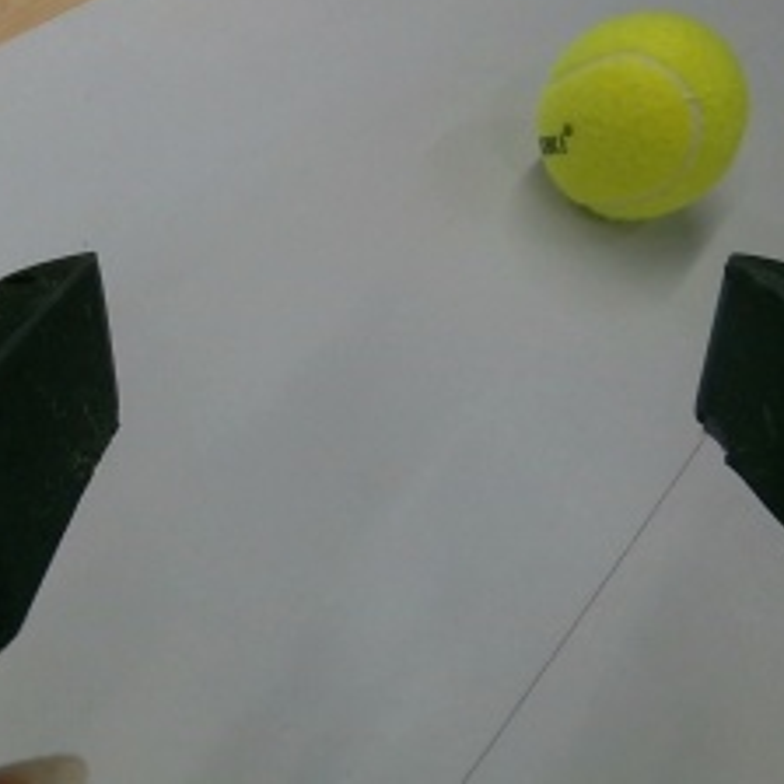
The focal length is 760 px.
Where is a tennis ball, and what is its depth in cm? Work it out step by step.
Location: (645, 106)
Endpoints: (537, 115), (747, 115)
Span in the image = 747 - 537 = 210 px
True span ~ 6.4 cm
Distance = focal length * true span / span in the image = 760 * 6.4 / 210 = 23.2 cm
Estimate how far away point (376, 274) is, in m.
0.254
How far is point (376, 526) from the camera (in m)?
0.207
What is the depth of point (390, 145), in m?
0.289
